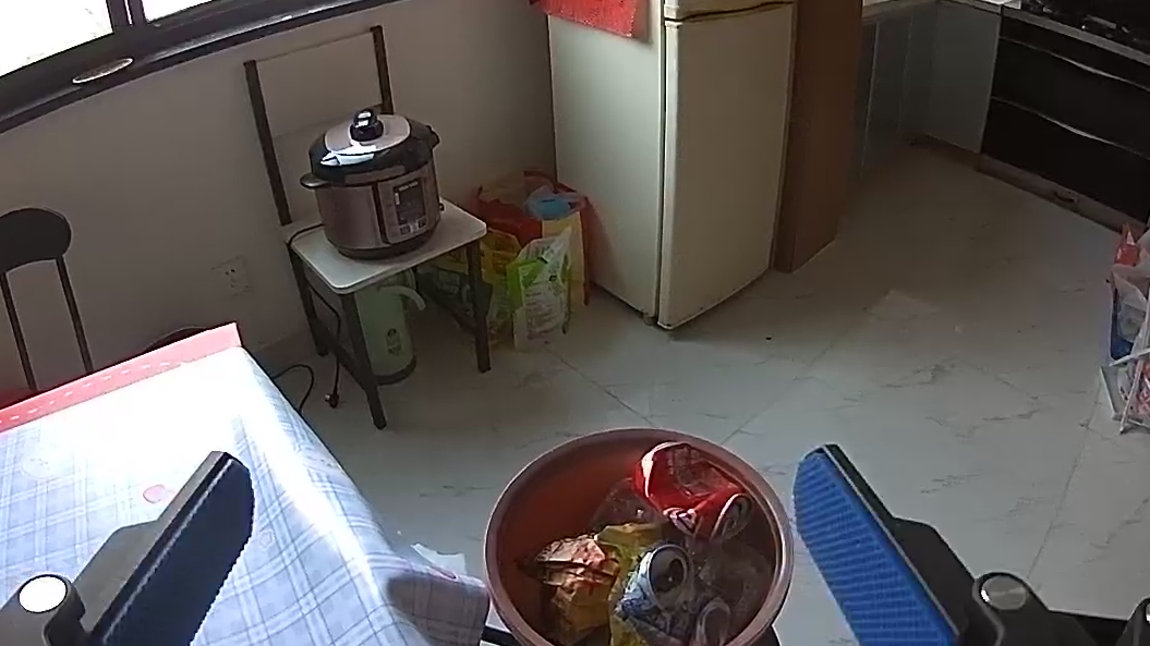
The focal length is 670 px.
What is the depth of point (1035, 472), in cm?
121.9
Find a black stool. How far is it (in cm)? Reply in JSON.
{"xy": [21, 238], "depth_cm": 107.3}
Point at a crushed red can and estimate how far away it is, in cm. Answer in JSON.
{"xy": [675, 478], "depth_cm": 55.4}
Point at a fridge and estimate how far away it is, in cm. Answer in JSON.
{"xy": [669, 119], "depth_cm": 150.1}
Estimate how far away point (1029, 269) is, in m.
1.904
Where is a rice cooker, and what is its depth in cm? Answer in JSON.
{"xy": [372, 169], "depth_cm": 132.6}
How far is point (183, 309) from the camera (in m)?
1.568
